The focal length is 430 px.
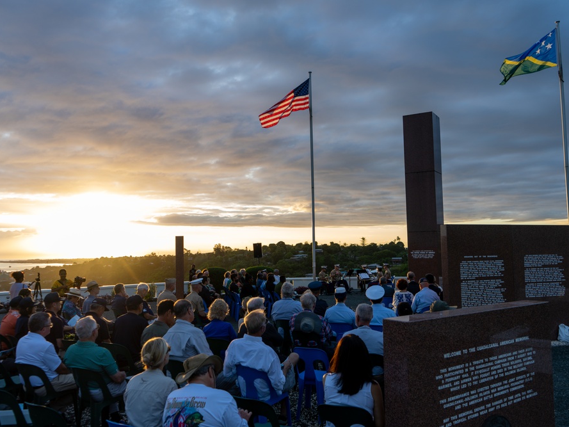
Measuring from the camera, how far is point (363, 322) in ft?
15.0

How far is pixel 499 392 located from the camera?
354 cm

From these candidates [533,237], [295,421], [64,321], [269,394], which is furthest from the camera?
[533,237]

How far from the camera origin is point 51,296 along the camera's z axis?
600 cm

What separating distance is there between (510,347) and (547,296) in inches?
271

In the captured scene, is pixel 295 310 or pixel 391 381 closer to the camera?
pixel 391 381

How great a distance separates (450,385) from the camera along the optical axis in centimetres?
317

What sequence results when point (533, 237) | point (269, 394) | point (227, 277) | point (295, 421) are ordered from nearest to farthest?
point (269, 394)
point (295, 421)
point (533, 237)
point (227, 277)

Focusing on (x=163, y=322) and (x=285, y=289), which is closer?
(x=163, y=322)

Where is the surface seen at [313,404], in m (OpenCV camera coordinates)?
(0.38, 2.50, 5.56)

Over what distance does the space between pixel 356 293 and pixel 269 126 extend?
10124mm

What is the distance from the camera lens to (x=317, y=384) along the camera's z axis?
188 inches

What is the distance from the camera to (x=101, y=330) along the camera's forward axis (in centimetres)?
565

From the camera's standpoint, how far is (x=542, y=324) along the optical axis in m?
4.08

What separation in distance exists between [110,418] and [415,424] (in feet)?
10.6

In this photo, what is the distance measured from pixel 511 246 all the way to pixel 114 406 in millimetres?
8381

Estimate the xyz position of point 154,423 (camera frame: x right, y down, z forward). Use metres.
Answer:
(-0.96, 1.56, 3.17)

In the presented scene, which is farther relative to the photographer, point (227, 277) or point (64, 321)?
point (227, 277)

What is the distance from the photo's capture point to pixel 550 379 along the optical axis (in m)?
4.07

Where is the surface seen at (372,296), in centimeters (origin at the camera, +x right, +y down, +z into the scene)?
(127, 118, 607)

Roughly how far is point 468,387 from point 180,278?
13.1 m

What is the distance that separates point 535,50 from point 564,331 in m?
7.35

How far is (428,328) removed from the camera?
3060 millimetres
